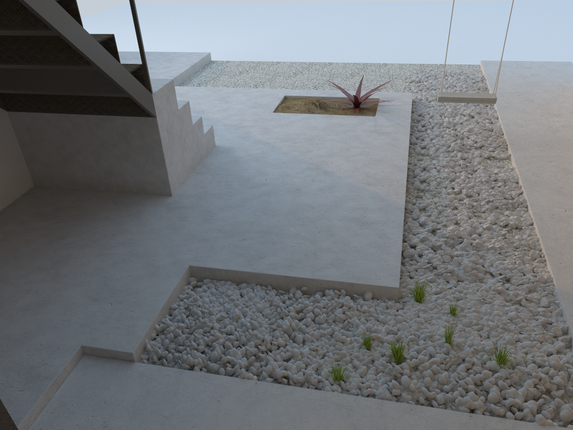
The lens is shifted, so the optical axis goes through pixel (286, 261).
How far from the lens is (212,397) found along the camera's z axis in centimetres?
216

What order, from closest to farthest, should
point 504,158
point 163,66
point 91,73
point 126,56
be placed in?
point 91,73 → point 504,158 → point 163,66 → point 126,56

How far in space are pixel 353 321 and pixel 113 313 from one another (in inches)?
48.8

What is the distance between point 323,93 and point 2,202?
3366mm

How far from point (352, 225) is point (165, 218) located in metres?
1.25

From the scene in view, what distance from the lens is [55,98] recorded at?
331 cm

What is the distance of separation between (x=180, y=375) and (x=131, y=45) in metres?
10.9

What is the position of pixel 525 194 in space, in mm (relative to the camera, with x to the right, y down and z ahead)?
(1697, -476, 3504)

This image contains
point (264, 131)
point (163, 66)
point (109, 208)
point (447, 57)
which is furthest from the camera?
point (447, 57)

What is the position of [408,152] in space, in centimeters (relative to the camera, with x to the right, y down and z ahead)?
(99, -89, 402)

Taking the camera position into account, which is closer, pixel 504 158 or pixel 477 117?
pixel 504 158

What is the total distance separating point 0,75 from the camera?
3.02 metres

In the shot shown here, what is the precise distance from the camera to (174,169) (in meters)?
3.56

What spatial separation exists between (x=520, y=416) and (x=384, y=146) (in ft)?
8.73

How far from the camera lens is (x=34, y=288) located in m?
2.75

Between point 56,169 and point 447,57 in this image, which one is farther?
point 447,57

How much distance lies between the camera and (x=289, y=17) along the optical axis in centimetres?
1327

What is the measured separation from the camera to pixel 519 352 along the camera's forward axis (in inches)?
91.7

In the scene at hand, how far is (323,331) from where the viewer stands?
8.16 feet

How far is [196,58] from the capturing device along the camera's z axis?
270 inches

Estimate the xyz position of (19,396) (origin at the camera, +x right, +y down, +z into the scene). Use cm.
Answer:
(-115, 58, 213)

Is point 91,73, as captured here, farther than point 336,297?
Yes

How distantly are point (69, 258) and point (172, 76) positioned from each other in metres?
3.94
